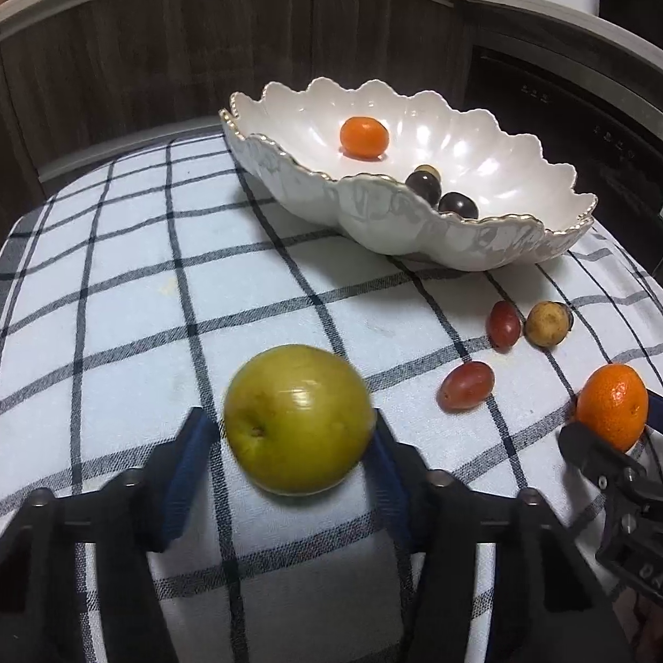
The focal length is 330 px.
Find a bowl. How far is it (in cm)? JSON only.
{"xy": [284, 137], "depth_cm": 24.6}
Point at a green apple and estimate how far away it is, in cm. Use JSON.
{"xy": [299, 415], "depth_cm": 8.5}
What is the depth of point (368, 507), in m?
0.104
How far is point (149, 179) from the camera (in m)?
0.253
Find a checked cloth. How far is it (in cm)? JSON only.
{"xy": [126, 299], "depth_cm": 16.4}
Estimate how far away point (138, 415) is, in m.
0.124
